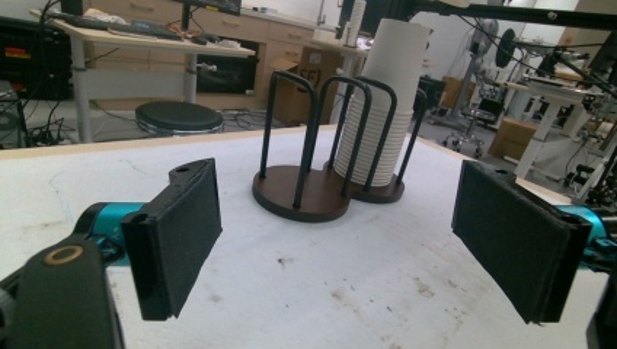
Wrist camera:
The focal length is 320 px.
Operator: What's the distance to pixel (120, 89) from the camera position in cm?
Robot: 169.1 centimeters
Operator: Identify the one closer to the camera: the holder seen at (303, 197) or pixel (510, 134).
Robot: The holder seen at (303, 197)
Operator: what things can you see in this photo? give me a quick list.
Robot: stacked paper cups, a dark cup holder, a white table, a round stool, desks, a cardboard box and a fan
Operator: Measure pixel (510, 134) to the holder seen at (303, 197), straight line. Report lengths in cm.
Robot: 353.2 centimeters
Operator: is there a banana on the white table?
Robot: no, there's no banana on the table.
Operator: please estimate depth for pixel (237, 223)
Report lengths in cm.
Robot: 28.4 centimeters
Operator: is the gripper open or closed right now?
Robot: it's open
